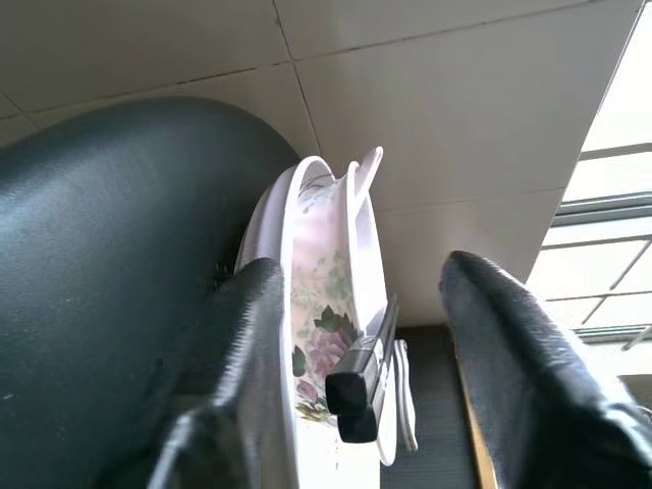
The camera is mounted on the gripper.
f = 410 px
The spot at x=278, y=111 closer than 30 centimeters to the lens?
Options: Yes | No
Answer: No
